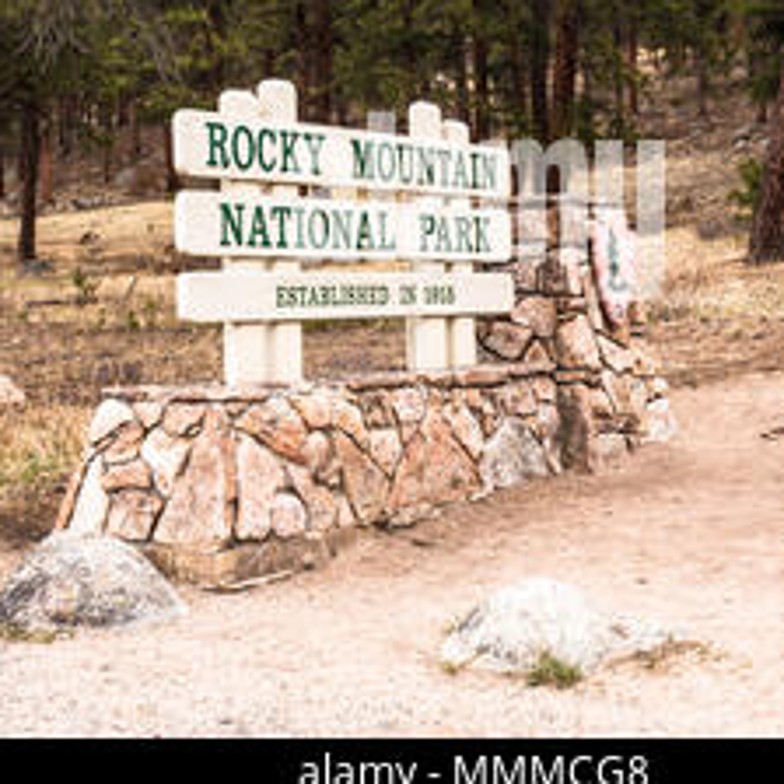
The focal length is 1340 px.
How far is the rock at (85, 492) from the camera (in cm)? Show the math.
Opposite edges: (94, 460), (78, 532)
Actual span: about 35.0 cm
Apparent span = sqrt((94 - 78)^2 + (532 - 460)^2) = 74 px
Depth = focal length * actual span / apparent span = 1340 * 35.0 / 74 = 633.8 cm
